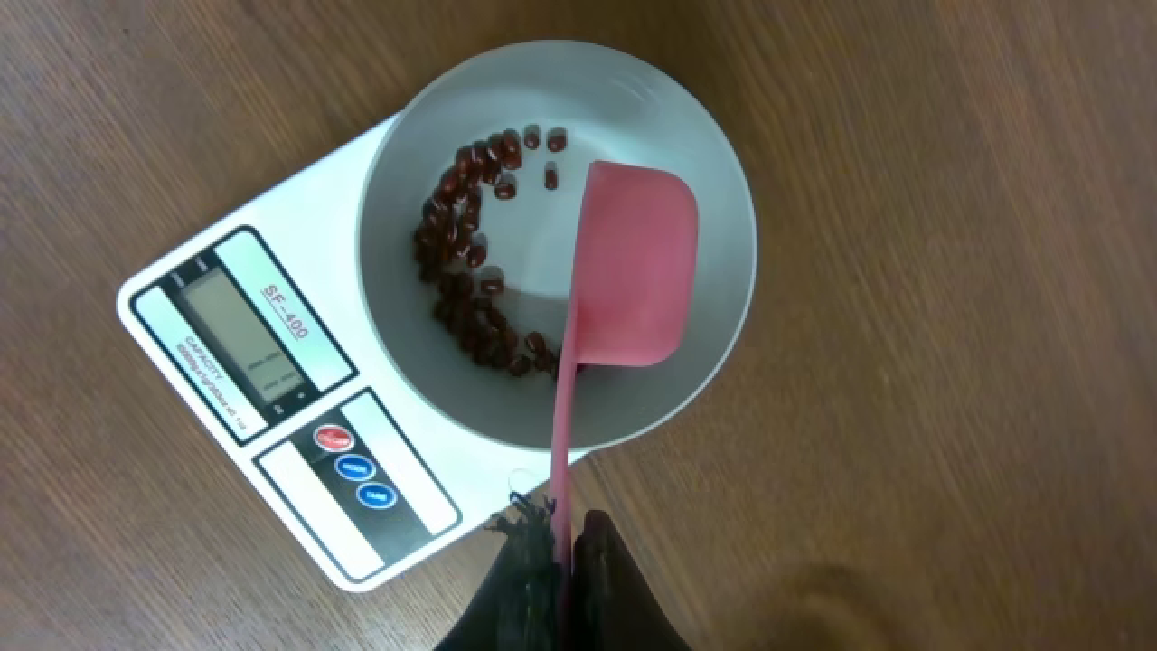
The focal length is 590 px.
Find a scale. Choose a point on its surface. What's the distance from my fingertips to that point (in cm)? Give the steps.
Where the fingertips would meet: pixel (572, 540), depth ≈ 9.5 cm
Scale: pixel (375, 478), depth ≈ 23.4 cm
Ahead = object depth - fingertip depth = 23.4 - 9.5 = 13.9 cm
Right of the fingertips ≈ -7.9 cm
Down from the fingertips ≈ 2.6 cm
Total distance = sqrt(ahead^2 + right^2 + down^2) = sqrt(13.9^2 + (-7.9)^2 + 2.6^2) = 16.2 cm
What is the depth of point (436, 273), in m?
0.205
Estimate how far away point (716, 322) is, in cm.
19.0
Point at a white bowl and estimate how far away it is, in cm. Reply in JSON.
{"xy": [575, 87], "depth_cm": 18.1}
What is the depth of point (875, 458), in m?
0.300
